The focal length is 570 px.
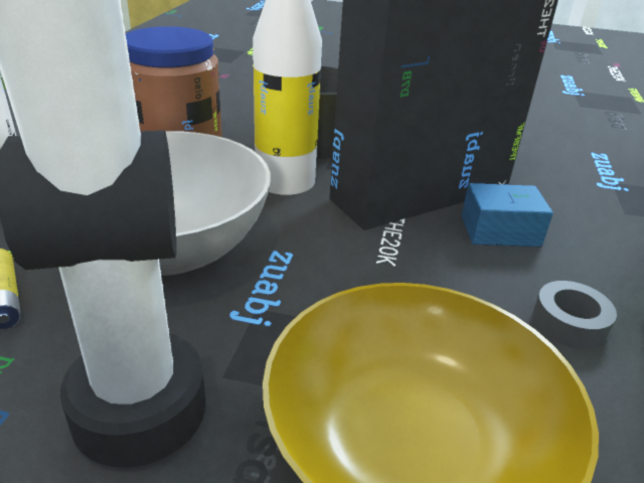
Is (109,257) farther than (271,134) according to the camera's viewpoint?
No

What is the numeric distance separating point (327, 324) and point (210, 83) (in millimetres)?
263

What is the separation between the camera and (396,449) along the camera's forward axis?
313 mm

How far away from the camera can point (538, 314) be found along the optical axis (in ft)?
1.327

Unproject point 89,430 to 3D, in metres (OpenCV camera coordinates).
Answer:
(-0.116, 0.094, 0.281)

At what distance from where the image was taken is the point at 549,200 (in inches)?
22.16

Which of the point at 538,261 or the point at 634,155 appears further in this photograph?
the point at 634,155

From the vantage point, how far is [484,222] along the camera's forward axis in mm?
478

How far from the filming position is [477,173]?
53.8 cm

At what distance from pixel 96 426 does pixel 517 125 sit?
1.431ft

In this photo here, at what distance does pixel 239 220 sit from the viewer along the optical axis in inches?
15.55

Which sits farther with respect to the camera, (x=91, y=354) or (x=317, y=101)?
(x=317, y=101)

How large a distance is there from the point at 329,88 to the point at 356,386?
0.393 meters

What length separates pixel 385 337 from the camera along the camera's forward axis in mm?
371

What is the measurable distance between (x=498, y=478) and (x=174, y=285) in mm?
257

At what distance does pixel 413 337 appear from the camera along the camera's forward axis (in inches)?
14.66

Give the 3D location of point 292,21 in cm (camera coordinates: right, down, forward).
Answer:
(-2.4, -18.0, 46.3)

